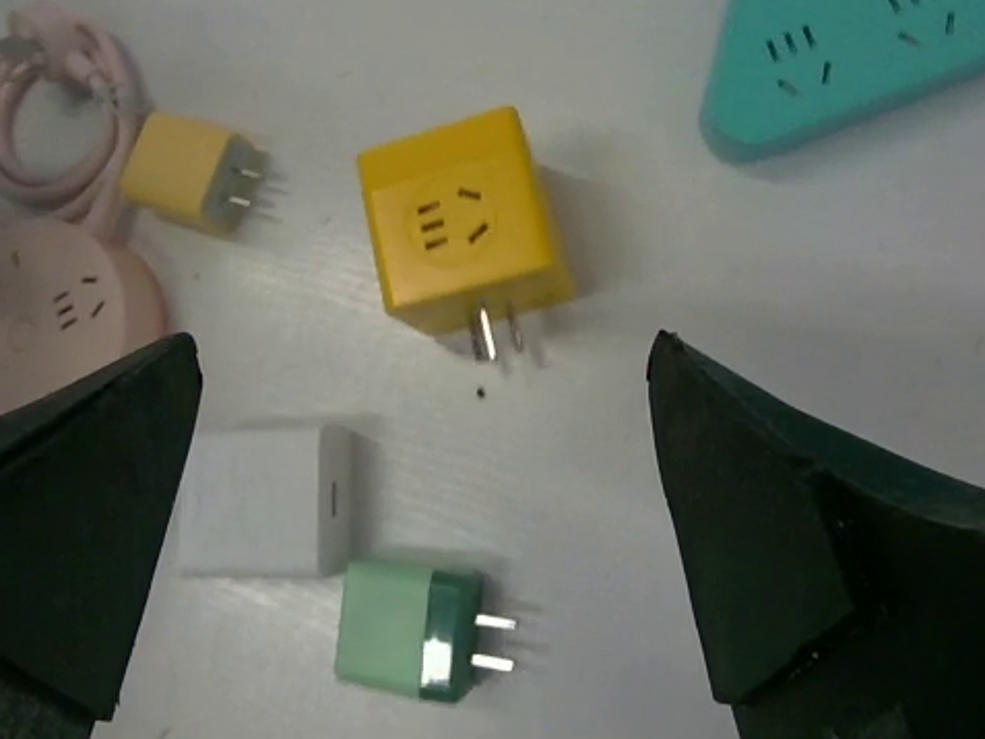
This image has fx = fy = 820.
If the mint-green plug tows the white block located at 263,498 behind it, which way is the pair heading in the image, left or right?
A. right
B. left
A
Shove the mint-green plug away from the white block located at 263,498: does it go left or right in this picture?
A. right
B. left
A
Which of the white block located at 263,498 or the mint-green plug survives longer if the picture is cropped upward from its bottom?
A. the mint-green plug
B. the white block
B
